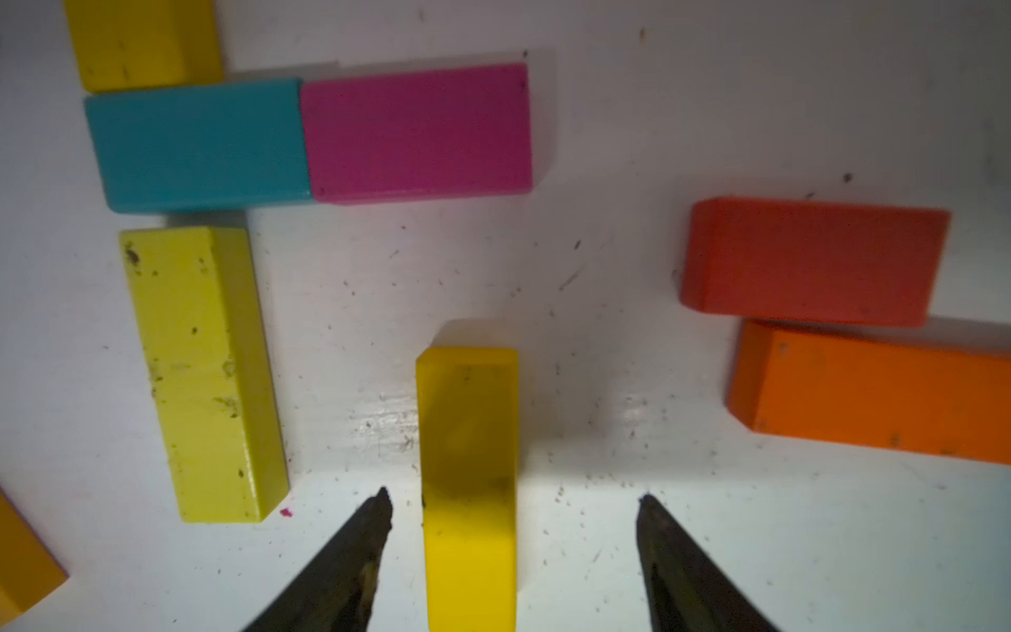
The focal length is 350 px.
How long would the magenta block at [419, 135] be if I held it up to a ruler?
0.059m

